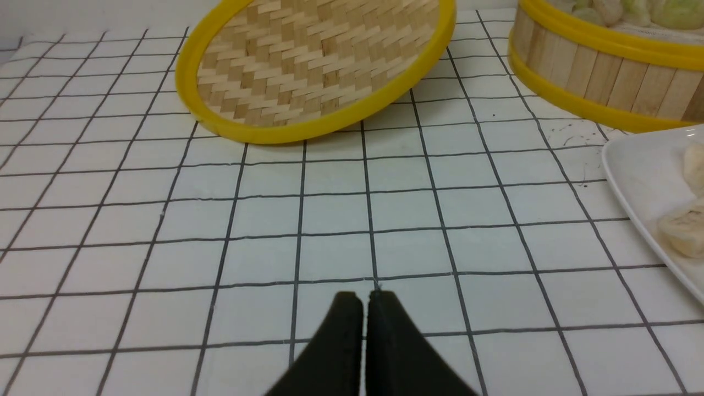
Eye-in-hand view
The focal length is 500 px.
Input: Measure the straight-line distance from the point at column 660, row 197 to the point at column 516, row 103. (in meters) A rough figure will do.
Output: 0.14 m.
Input: Compute the norm of the vector from the point at column 425, row 22 to the point at column 481, row 370. (in meters) A rough figure will do.
Output: 0.28 m.
Input: Which would the camera see as farther away: the point at column 498, row 183 or the point at column 425, row 22?
Output: The point at column 425, row 22.
Input: Camera distance of the point at column 123, row 274, in meters? A rough figure will do.
Output: 0.29 m.
